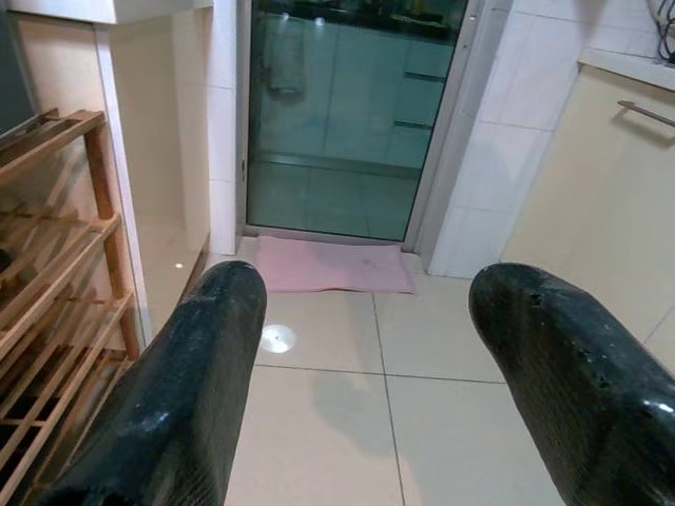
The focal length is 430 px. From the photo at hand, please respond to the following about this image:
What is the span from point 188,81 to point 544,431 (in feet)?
3.34

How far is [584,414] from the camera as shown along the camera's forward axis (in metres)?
0.07

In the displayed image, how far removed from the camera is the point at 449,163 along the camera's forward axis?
1252 mm

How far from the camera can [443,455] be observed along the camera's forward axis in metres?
0.89

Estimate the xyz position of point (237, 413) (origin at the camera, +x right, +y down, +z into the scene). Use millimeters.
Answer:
(-19, 31, 81)

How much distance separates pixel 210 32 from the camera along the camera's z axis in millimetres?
1013

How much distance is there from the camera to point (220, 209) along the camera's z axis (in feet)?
4.10

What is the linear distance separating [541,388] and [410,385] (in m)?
1.01

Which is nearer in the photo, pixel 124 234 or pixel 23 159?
pixel 23 159

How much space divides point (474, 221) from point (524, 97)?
369mm

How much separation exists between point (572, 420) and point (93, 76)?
729 mm

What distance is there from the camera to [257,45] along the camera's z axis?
1.18 metres

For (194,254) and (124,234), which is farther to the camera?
(194,254)

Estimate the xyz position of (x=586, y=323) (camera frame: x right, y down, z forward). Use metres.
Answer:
(0.040, 0.012, 0.068)

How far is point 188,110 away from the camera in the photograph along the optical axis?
37.82 inches

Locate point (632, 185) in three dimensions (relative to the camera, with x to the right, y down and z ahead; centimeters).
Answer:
(61.3, -13.1, 89.6)

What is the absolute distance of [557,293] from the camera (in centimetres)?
7.5

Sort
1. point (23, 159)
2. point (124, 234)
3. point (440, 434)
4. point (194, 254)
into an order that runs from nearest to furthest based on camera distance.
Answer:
1. point (23, 159)
2. point (124, 234)
3. point (440, 434)
4. point (194, 254)

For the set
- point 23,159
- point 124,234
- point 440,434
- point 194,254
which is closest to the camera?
point 23,159

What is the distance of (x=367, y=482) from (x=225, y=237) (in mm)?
781

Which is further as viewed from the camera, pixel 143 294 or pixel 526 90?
pixel 526 90

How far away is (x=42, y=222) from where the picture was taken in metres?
0.70

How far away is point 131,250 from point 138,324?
0.564ft
